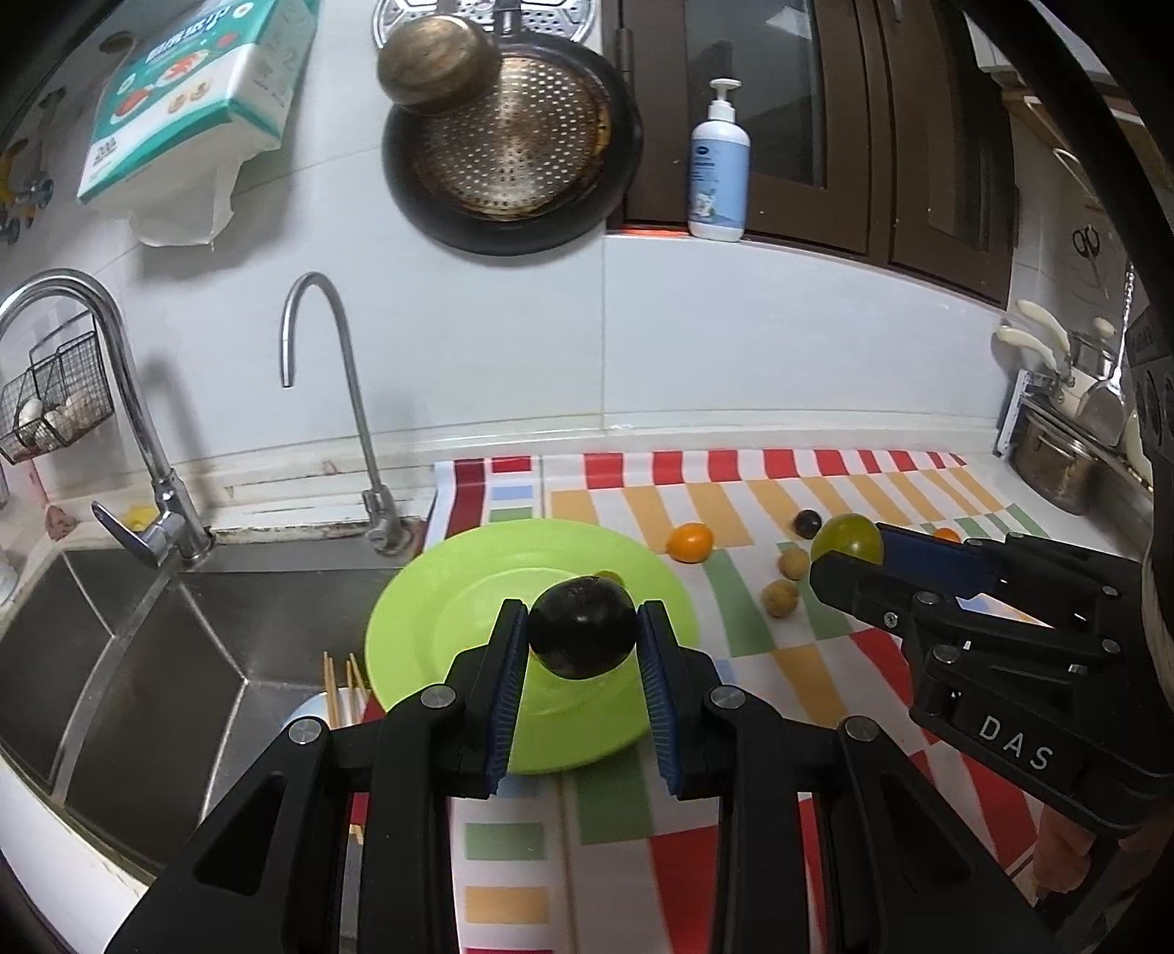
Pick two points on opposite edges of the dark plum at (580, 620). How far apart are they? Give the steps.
Real size ~ 2.8 cm
Opposite edges: (570, 578), (595, 678)
Apparent size = sqrt((595 - 570)**2 + (678 - 578)**2) = 103 px
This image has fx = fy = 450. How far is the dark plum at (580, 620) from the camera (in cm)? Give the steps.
Distance = focal length * real size / apparent size = 450 * 2.8 / 103 = 12.2 cm
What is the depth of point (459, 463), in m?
0.46
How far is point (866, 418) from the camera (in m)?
0.50
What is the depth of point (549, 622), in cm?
11.4
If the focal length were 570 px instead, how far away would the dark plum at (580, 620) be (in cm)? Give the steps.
Distance = focal length * real size / apparent size = 570 * 2.8 / 103 = 15.5 cm
